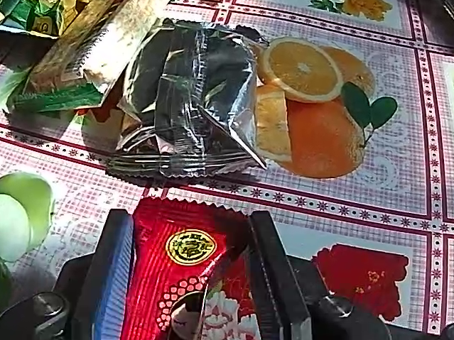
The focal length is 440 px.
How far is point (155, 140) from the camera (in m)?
0.184
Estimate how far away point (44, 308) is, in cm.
7.6
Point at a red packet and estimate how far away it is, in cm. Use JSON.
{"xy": [182, 238], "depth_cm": 11.4}
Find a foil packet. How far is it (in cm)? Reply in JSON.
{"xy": [193, 78], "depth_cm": 19.1}
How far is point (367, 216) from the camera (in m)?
0.167
